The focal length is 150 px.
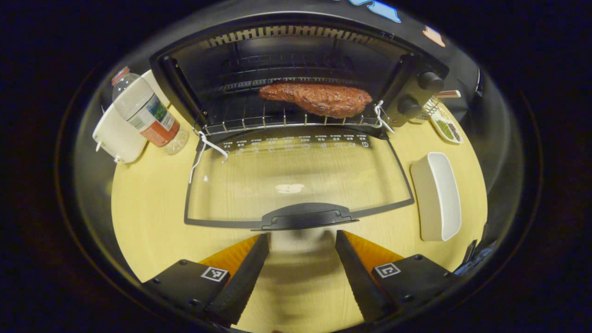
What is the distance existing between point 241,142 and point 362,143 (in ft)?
0.593

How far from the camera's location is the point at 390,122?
0.189m

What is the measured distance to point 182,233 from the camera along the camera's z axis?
0.481 ft

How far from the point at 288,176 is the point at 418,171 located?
0.650 ft

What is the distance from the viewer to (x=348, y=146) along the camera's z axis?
0.206 m

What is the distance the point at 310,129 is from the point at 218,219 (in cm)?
19.1

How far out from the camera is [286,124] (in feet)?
0.578

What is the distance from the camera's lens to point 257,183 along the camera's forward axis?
0.592ft

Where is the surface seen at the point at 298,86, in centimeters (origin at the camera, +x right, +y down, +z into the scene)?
(0.2, -9.8, 14.1)

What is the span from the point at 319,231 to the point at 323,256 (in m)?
0.036

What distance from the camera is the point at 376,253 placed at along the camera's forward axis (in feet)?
0.279

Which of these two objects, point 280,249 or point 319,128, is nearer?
point 280,249

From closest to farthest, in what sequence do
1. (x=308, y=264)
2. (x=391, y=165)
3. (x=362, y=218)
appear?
(x=308, y=264)
(x=362, y=218)
(x=391, y=165)

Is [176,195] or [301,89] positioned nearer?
[301,89]

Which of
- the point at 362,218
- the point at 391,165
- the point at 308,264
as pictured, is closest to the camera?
the point at 308,264

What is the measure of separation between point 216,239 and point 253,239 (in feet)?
0.208

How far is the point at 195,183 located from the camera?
0.590ft

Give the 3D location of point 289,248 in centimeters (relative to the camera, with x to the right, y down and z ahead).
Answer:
(-0.7, 10.6, 14.7)

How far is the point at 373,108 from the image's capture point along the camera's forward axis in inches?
6.25

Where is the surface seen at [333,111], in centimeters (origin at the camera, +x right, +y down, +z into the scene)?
(3.8, -6.3, 13.9)

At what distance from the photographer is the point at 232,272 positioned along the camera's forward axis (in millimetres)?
68

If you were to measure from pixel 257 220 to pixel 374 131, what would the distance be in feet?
0.688
